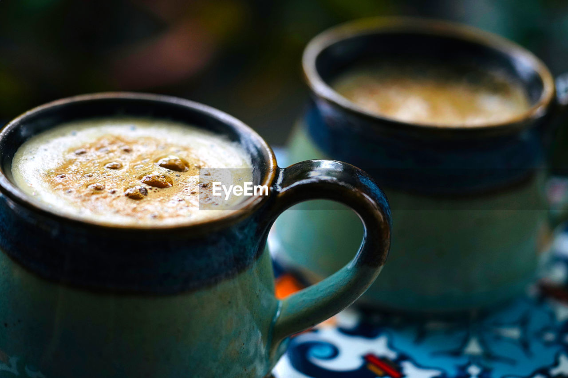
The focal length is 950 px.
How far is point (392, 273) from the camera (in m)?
0.33
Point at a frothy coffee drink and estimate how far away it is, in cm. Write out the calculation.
Pixel: (129, 171)
Edge pixels: (12, 167), (250, 174)
Apparent size = √((250 - 12)² + (174 - 167)²) = 238 px
Physical size ≈ 6.7 cm
Depth = focal length · physical size / apparent size = 950 · 6.7 / 238 = 26.7 cm
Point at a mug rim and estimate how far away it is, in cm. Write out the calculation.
Pixel: (433, 31)
Edge pixels: (303, 52), (554, 84)
Apparent size = √((554 - 303)² + (84 - 52)²) = 253 px
Physical size ≈ 10.0 cm
Depth = focal length · physical size / apparent size = 950 · 10.0 / 253 = 37.5 cm
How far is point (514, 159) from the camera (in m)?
0.32
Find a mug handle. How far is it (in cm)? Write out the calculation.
Pixel: (364, 260)
Edge pixels: (321, 321), (344, 163)
Apparent size = √((344 - 321)² + (321 - 163)²) = 160 px
Physical size ≈ 4.3 cm
Depth = focal length · physical size / apparent size = 950 · 4.3 / 160 = 25.5 cm
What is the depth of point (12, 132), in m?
0.27
